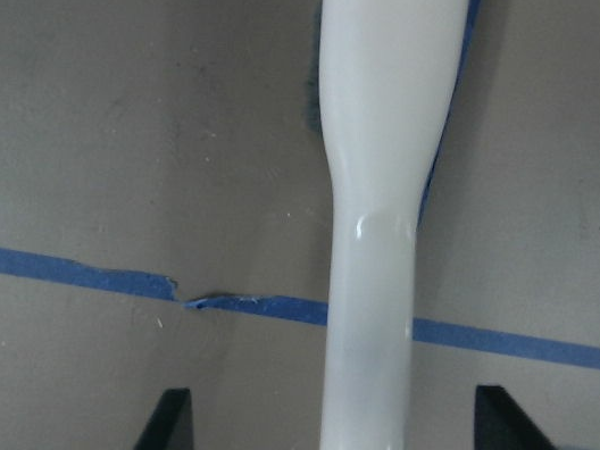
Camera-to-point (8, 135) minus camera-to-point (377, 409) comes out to 1.7 in.
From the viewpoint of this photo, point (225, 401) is 8.7 in away.
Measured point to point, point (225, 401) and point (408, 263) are 4.5 in apart.
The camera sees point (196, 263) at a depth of 8.0 in.
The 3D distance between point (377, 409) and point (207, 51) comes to 5.0 in.
